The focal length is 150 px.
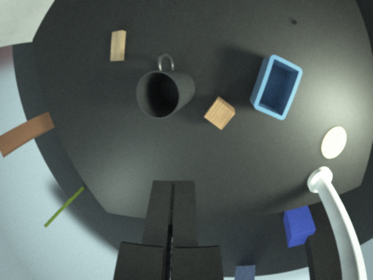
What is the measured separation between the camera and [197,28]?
0.270 metres

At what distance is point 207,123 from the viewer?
1.196 feet

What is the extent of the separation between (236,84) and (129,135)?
1.119 feet

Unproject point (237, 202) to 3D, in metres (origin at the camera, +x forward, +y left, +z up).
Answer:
(0.450, -0.170, -0.208)

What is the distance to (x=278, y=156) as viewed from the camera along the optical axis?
0.346m

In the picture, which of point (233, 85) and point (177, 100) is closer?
point (233, 85)

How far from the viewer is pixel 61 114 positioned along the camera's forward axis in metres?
0.519

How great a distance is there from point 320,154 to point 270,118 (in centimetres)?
20.3

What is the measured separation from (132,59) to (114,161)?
369mm

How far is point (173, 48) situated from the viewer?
0.998 ft

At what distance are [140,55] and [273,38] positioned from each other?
12.66 inches

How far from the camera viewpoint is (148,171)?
49.2 cm

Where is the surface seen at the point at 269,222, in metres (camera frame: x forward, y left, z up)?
(1.453, -1.016, -1.002)

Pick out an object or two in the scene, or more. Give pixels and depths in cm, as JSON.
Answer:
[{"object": "coaster", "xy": [333, 141], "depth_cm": 27.3}, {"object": "block", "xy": [219, 113], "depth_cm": 29.9}, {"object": "bin", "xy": [276, 86], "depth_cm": 27.7}, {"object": "mug", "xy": [164, 90], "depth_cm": 35.1}]

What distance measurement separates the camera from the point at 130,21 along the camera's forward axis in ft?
0.953

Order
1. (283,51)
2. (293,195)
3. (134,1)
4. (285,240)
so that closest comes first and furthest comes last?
(283,51) < (134,1) < (293,195) < (285,240)

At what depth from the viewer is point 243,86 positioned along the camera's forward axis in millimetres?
302
